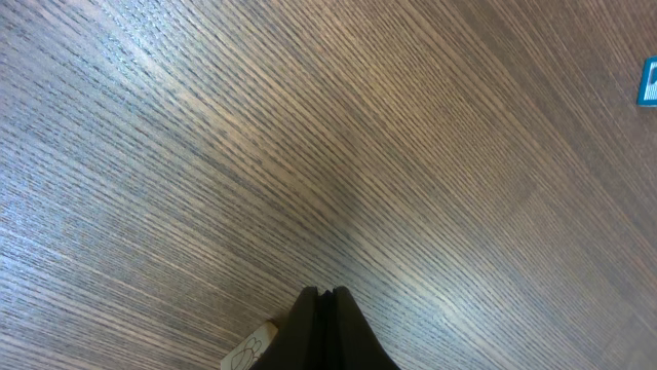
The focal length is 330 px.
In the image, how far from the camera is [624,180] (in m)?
0.22

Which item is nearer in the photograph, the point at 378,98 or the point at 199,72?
the point at 199,72

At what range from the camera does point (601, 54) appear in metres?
0.19

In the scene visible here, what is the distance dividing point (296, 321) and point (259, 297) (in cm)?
9.1

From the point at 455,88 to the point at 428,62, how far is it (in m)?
0.02

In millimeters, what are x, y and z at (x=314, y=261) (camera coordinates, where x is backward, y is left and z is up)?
(-161, 7, -36)

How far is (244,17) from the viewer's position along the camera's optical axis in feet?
0.43

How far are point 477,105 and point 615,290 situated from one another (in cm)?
19.4

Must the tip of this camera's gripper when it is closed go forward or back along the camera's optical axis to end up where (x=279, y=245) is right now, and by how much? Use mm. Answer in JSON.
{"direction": "forward", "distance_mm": 59}

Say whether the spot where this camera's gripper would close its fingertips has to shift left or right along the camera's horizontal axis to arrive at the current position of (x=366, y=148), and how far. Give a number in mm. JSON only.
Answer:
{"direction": "right", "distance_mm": 19}

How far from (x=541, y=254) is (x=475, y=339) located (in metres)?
0.07

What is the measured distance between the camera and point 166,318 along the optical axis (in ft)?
0.47

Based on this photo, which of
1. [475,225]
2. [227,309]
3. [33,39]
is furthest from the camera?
[475,225]

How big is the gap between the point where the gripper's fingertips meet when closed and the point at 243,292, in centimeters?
7.1

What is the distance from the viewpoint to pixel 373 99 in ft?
0.50

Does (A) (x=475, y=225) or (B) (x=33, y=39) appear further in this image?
(A) (x=475, y=225)

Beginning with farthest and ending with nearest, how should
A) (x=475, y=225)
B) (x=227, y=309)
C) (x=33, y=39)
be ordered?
(x=475, y=225), (x=227, y=309), (x=33, y=39)

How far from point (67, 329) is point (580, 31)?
0.949ft

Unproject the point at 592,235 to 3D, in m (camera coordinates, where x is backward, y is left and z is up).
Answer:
(-0.223, -0.178, -0.034)

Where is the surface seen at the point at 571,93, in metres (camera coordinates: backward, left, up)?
(-0.191, -0.140, 0.054)

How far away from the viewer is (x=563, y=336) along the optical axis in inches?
9.27

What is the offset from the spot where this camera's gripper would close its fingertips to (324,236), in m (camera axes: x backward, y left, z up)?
(-0.065, 0.001, 0.009)

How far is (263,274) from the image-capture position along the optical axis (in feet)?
0.51

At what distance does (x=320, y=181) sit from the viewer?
15.4 centimetres

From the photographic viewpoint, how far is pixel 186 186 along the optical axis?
5.36 inches

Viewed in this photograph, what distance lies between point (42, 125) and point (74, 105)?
1.3cm
